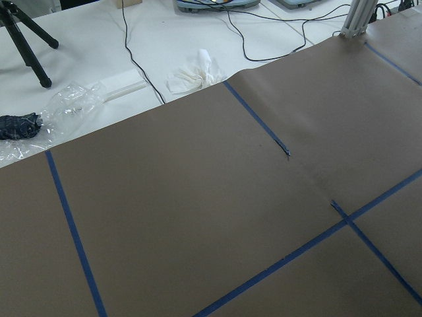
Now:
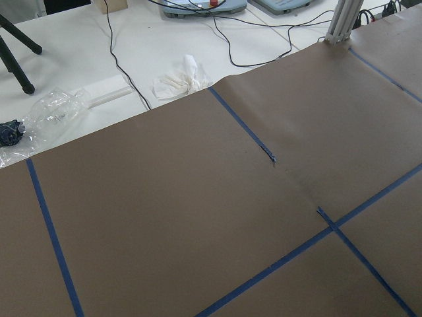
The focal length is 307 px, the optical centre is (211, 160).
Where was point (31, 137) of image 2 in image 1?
[48, 130]
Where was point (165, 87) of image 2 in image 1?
[179, 81]
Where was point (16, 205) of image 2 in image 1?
[37, 195]
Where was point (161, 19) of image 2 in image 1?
[175, 13]
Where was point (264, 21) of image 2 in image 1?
[278, 15]
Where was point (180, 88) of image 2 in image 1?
[194, 82]
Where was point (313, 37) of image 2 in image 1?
[328, 32]
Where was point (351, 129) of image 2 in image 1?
[366, 124]
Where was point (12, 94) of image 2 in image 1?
[30, 88]
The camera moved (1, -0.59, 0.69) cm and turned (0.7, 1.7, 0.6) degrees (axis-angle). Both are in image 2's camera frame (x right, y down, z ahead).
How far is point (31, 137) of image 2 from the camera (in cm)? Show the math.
Same point in image 1: (48, 130)
Lens distortion: small
Without the rotation = (48, 130) rotated by (-0.7, -1.7, -0.6) degrees = (36, 135)
Parallax in x = 36 - 31 = 5 px, too small to triangulate
Estimated depth ≈ 71.4 cm
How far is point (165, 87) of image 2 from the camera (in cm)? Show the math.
Same point in image 1: (179, 81)
Lens distortion: small
Without the rotation = (179, 81) rotated by (-0.7, -1.7, -0.6) degrees = (169, 85)
Parallax in x = 169 - 165 = 4 px, too small to triangulate
Estimated depth ≈ 85.1 cm
